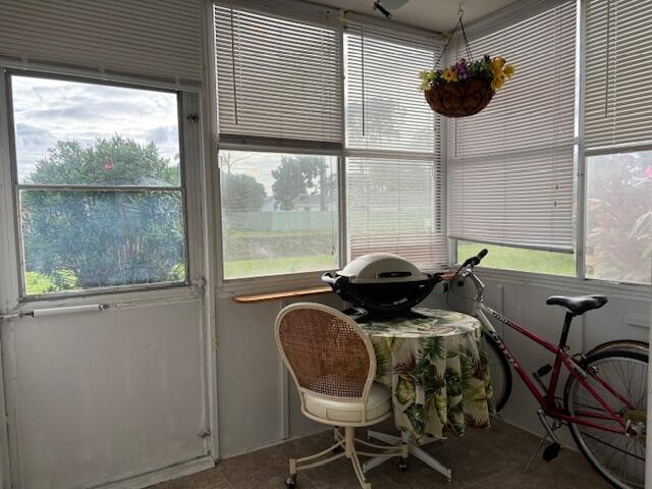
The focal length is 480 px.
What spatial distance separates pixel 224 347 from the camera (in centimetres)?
283

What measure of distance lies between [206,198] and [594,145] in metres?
2.19

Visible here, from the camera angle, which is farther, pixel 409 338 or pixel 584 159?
pixel 584 159

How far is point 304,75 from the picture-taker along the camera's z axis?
9.92ft

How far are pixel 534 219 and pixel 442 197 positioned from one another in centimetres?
79

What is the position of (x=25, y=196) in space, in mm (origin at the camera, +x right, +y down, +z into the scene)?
(-1429, -231, 2295)

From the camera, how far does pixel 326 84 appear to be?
3.12 m

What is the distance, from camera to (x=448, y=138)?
3.64 metres

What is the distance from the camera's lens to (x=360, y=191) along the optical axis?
129 inches

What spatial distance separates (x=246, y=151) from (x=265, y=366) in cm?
131

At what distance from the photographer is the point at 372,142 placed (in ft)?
10.9

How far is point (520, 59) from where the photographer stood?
309cm

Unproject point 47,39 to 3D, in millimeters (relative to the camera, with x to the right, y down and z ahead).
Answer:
(-1296, -955, 2240)

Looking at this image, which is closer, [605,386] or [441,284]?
[605,386]

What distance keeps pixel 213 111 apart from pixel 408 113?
1.45m

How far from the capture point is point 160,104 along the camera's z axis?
8.54 feet

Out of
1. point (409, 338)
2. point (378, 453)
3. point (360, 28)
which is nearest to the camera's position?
point (409, 338)

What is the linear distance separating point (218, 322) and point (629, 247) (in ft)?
7.50

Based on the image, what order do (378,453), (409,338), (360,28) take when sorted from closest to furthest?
(409,338), (378,453), (360,28)

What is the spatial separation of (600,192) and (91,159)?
2725mm

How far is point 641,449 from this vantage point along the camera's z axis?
98.1 inches

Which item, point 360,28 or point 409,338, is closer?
point 409,338

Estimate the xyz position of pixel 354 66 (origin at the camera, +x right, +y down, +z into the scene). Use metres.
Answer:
(0.19, -1.19, 3.24)
